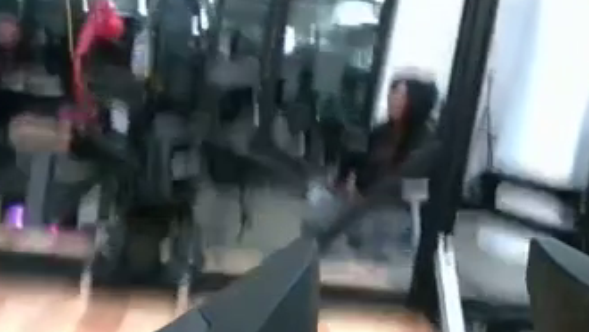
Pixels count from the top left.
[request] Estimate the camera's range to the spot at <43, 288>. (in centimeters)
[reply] 69.9
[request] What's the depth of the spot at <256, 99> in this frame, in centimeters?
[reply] 61.3
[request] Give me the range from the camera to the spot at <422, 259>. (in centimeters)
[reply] 77.3
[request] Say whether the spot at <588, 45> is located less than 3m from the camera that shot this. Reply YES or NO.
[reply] YES
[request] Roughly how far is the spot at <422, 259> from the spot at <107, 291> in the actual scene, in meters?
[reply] 0.394
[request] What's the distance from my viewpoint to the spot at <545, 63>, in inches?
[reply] 63.4
